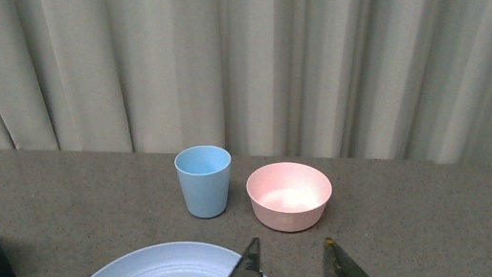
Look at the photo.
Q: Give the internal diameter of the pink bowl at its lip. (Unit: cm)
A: 11 centimetres
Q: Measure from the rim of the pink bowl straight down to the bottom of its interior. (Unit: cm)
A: 4 centimetres
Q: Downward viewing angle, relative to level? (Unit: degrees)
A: 27°
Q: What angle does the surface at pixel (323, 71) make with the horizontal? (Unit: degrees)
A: 89°
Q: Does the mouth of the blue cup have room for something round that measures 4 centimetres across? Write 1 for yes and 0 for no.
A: 1
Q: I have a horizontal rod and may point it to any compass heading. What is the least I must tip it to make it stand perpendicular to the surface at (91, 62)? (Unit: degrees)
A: 2°
